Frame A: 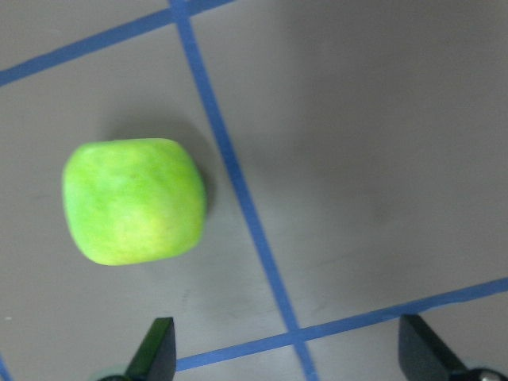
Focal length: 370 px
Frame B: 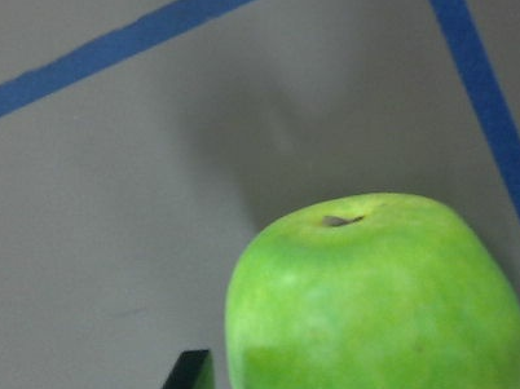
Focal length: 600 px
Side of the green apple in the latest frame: right.
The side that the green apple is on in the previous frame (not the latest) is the left.
